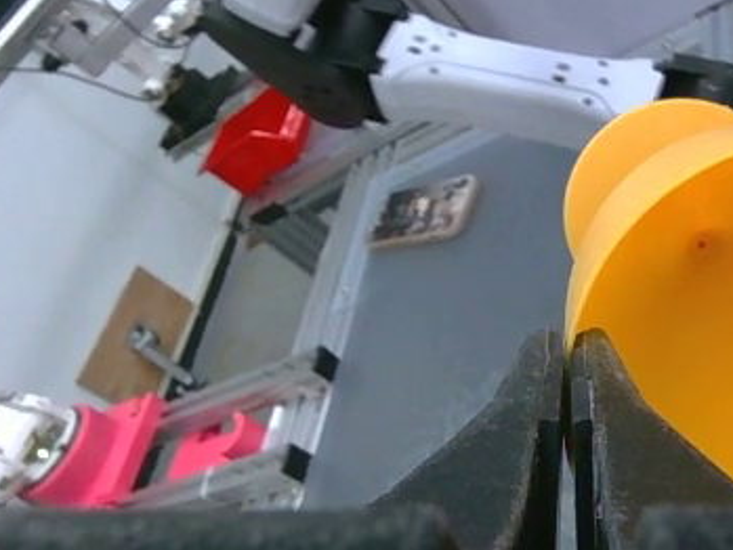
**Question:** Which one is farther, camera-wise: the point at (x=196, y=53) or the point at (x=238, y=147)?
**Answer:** point at (x=196, y=53)

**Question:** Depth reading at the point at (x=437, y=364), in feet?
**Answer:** 2.7

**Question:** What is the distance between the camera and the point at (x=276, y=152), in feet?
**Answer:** 4.7

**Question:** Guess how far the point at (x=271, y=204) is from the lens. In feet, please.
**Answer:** 4.7

